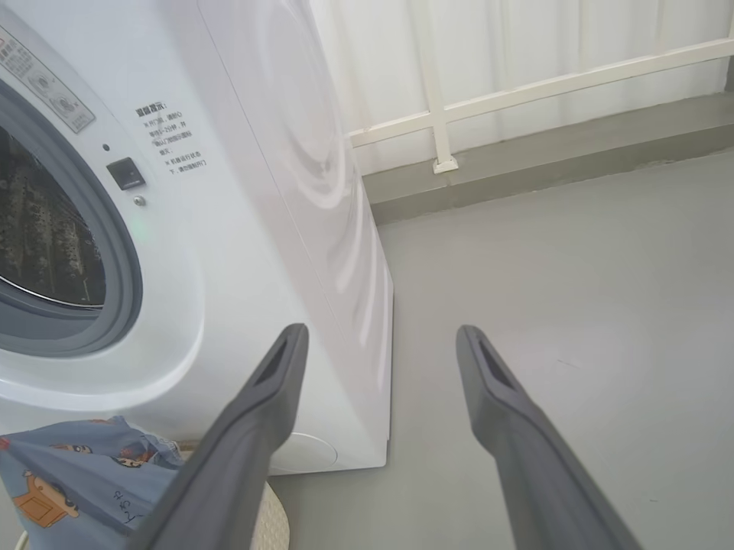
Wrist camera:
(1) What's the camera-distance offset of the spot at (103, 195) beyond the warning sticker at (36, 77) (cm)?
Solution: 4.7 centimeters
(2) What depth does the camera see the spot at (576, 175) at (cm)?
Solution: 103.0 centimeters
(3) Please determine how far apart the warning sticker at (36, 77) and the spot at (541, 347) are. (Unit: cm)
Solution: 68.4 centimeters
